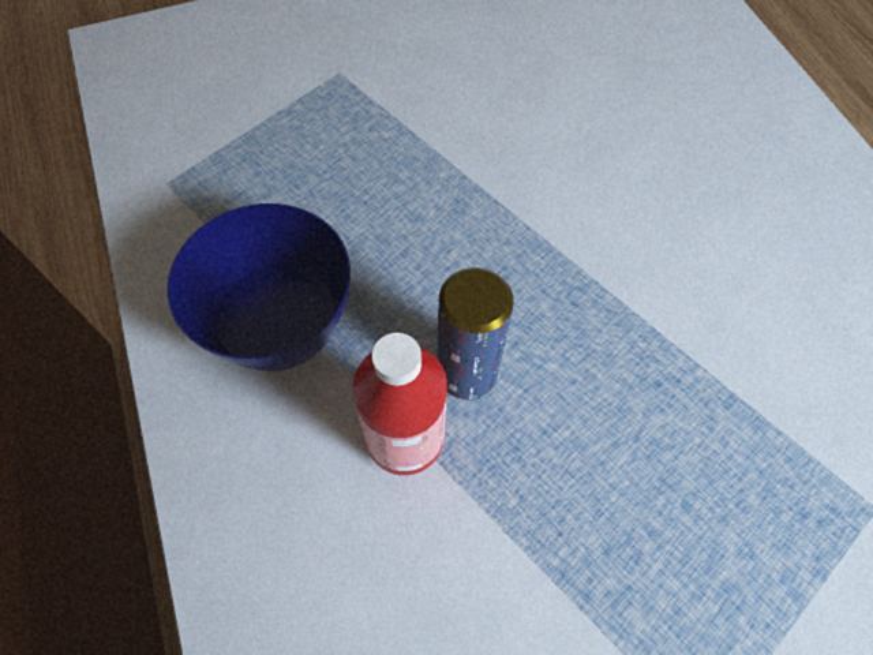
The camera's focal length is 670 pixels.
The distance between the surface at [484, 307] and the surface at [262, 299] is 0.25 m.
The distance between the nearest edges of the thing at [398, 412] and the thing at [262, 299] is 0.06 m.
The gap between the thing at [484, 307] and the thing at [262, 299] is 0.08 m.
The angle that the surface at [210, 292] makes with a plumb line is 19°.
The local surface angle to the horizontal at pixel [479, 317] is 1°.
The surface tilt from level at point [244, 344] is 0°.
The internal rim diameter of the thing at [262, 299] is 0.14 m.
